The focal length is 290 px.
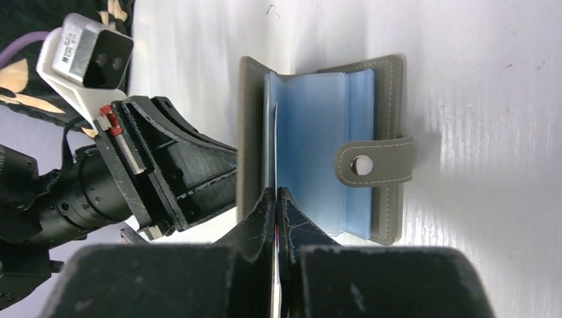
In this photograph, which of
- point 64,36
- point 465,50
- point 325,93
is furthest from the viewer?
point 64,36

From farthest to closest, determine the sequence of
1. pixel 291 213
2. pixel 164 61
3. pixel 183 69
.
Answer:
pixel 164 61 > pixel 183 69 > pixel 291 213

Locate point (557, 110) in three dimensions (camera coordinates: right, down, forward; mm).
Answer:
(104, -19, 106)

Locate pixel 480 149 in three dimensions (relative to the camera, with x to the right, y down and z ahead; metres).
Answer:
(0.089, -0.005, 0.126)

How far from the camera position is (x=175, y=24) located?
36.1 centimetres

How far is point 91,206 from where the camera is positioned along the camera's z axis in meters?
0.205

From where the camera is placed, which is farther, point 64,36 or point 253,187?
point 64,36

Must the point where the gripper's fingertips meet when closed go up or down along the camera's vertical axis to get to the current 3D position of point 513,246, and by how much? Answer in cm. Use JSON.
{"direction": "down", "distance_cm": 2.0}

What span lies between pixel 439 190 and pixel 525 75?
59 millimetres

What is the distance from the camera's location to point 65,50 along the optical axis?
7.24 inches

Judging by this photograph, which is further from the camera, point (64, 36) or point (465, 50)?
point (64, 36)

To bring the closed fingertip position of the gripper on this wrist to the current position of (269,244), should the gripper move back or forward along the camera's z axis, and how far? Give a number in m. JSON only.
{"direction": "back", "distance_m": 0.072}

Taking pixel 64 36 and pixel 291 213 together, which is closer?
pixel 291 213

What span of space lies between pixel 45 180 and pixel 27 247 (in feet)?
0.199

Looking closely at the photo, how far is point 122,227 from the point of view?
728mm

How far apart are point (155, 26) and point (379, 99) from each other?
0.385 meters

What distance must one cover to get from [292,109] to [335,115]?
25mm

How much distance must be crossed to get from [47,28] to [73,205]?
1.307ft

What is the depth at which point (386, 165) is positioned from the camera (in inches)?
5.01

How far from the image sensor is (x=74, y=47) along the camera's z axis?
18.3cm

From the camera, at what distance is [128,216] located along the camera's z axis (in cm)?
21.9

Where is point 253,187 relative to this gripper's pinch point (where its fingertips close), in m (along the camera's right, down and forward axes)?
(-0.012, -0.002, 0.006)

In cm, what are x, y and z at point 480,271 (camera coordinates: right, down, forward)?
(9.3, 5.1, 13.0)

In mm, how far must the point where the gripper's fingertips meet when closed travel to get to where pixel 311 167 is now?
27

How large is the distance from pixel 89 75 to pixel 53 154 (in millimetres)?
584

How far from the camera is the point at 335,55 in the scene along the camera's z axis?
18.1 cm

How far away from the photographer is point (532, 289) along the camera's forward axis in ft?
0.384
